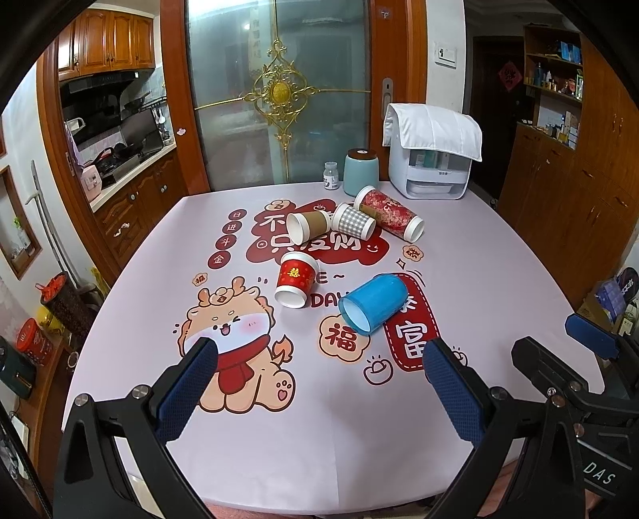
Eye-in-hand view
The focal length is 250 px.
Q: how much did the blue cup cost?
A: can't tell from the photo
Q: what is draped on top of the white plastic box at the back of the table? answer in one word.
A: cloth
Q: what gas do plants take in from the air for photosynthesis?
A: carbon dioxide
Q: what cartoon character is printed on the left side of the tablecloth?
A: a smiling dragon wearing a scarf
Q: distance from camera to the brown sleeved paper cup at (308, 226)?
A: 0.532 m
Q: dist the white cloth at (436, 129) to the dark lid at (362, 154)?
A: 0.239 m
